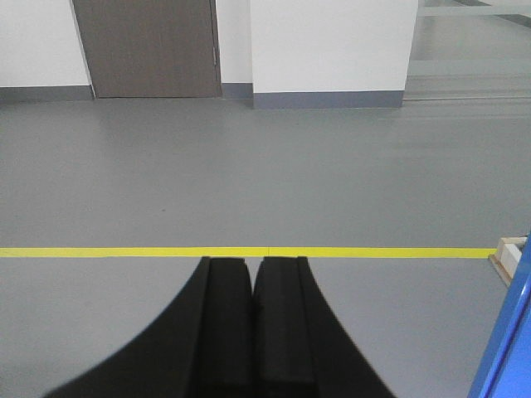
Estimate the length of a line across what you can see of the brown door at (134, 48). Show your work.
True span: about 93.3 cm
Edges: (83, 48), (218, 48)
Span in the image = 218 - 83 = 135 px
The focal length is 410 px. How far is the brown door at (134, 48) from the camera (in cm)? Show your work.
Distance from the camera = focal length * true span / span in the image = 410 * 93.3 / 135 = 283.4 cm
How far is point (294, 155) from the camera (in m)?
2.118
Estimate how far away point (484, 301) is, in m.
1.235
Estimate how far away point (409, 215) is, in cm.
162.3
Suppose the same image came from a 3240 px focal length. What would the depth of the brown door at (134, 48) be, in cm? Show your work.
Distance from the camera = focal length * true span / span in the image = 3240 * 93.3 / 135 = 2239.2 cm
